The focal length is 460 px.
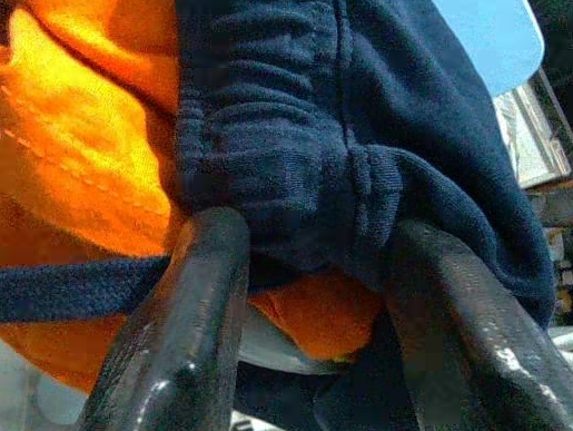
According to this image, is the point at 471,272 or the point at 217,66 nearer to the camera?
the point at 471,272

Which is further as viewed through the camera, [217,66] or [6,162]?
[217,66]

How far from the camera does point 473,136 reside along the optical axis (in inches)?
4.16

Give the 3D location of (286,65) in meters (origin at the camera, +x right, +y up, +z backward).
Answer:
(0.000, 0.036, -0.108)

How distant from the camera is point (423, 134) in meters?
0.106

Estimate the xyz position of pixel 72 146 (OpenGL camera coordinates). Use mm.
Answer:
(-43, 14, -89)

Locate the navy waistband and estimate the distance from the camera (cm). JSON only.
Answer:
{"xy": [283, 166], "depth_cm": 9.8}

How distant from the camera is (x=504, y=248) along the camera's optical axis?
0.106 meters

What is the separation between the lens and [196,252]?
8.3 cm

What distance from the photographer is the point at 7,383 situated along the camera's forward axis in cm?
60.6

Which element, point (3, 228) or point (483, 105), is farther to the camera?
point (483, 105)

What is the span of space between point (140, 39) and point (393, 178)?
0.069 meters

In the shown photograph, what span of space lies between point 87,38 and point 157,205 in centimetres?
4.4

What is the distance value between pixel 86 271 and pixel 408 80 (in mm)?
86

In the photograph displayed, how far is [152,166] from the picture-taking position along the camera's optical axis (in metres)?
0.102

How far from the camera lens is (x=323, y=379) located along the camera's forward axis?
144 millimetres

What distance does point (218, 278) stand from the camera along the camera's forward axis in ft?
0.243
